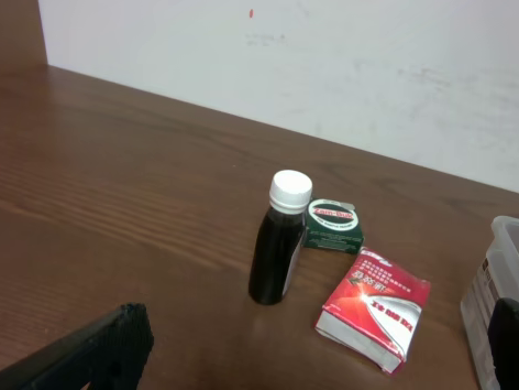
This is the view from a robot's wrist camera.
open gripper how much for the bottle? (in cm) 3.4
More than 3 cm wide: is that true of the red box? yes
